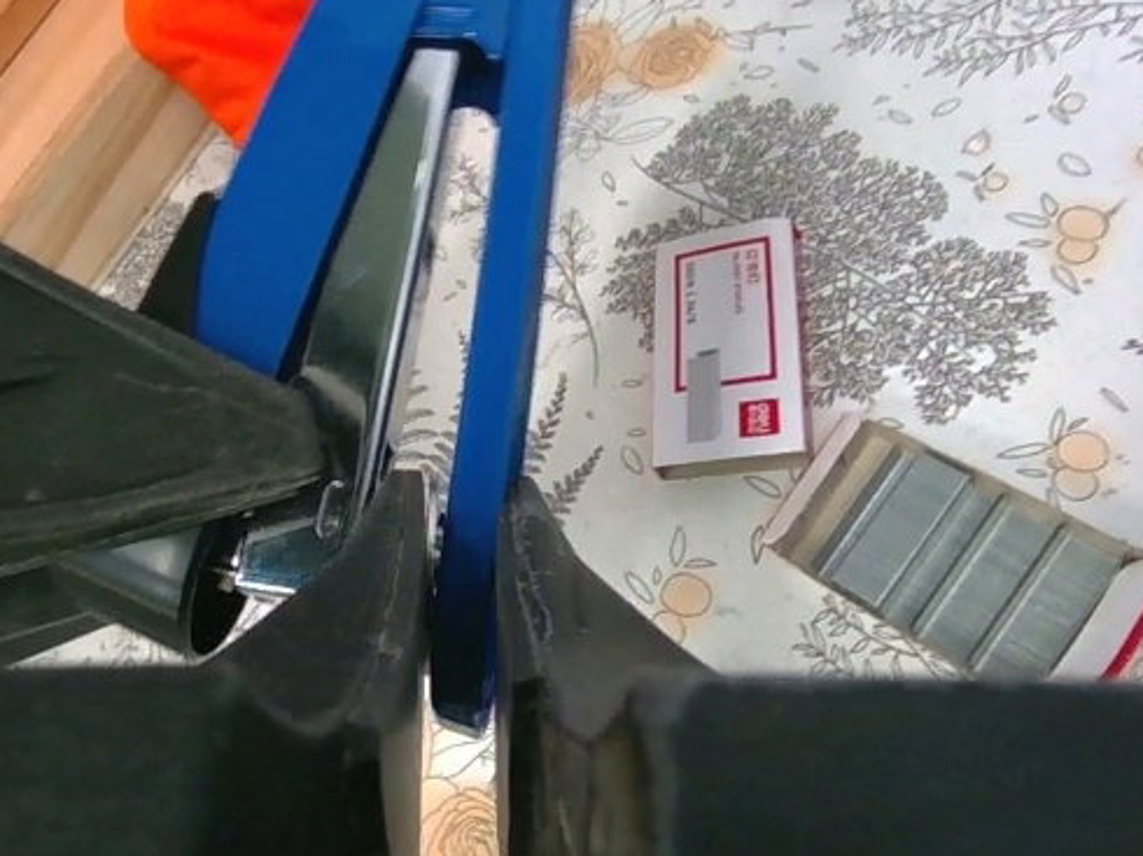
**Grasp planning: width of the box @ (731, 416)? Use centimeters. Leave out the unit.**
3.8

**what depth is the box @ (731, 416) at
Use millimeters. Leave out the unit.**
254

